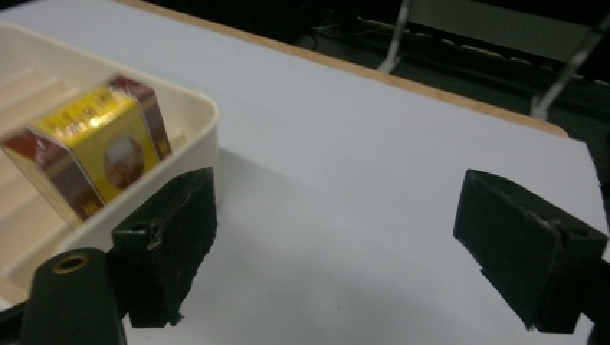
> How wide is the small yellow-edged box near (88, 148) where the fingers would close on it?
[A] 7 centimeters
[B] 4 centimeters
[B] 4 centimeters
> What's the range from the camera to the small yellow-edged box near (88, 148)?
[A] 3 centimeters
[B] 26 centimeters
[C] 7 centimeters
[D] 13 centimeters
[D] 13 centimeters
